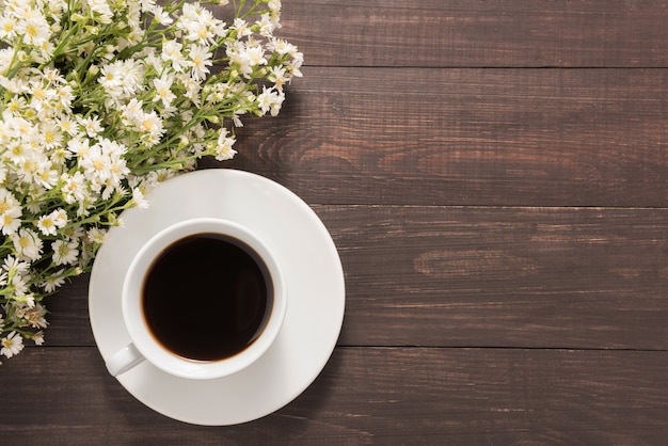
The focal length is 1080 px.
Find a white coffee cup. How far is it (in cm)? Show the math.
Location: (149, 339)
Opposite edges: (107, 365), (271, 252)
Span in the image = sqrt((271 - 107)^2 + (365 - 252)^2) = 199 px
Real span: about 11.0 cm
Depth = focal length * real span / span in the image = 1080 * 11.0 / 199 = 59.7 cm
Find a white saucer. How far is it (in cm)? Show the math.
Location: (300, 318)
Opposite edges: (225, 169), (234, 423)
Span in the image = sqrt((234 - 225)^2 + (423 - 169)^2) = 254 px
Real span: about 14.6 cm
Depth = focal length * real span / span in the image = 1080 * 14.6 / 254 = 62.1 cm
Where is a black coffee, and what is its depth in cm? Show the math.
Location: (207, 297)
Opposite edges: (146, 322), (267, 272)
Span in the image = sqrt((267 - 146)^2 + (322 - 272)^2) = 131 px
Real span: about 7.5 cm
Depth = focal length * real span / span in the image = 1080 * 7.5 / 131 = 61.8 cm
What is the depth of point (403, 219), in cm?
67.7
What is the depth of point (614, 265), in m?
0.681
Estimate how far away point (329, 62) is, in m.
0.675
